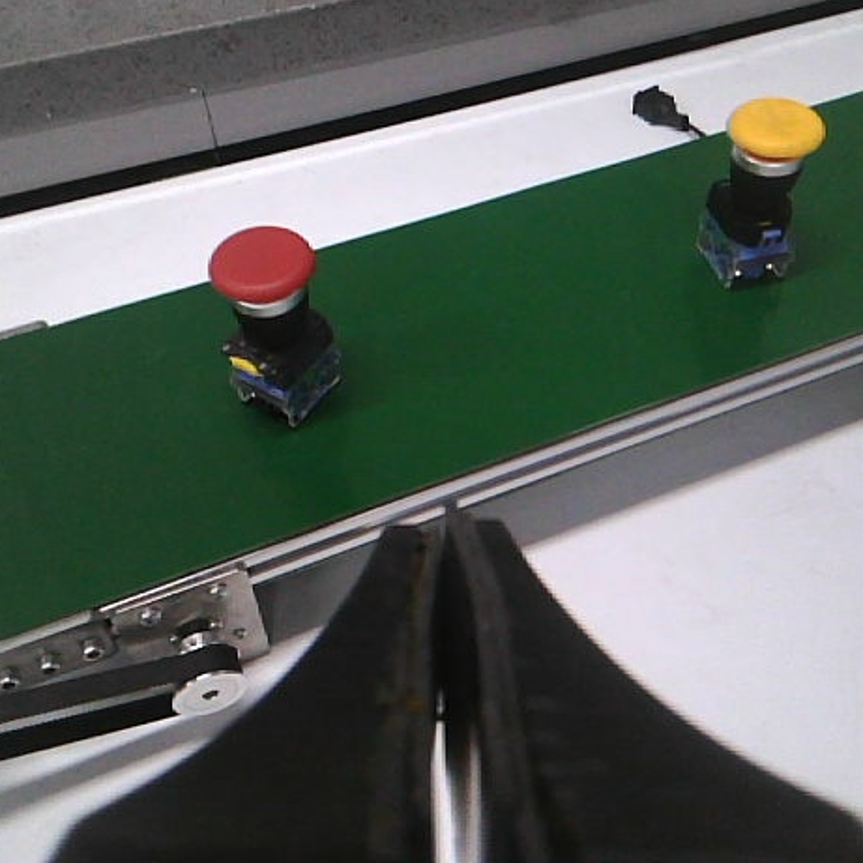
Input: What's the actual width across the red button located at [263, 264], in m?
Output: 0.036 metres
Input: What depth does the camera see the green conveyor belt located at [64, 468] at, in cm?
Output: 36.3 centimetres
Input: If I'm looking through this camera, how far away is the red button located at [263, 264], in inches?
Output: 12.6 inches
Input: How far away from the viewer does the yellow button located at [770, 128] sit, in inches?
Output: 14.1 inches
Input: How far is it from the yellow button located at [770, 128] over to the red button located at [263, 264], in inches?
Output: 8.0 inches
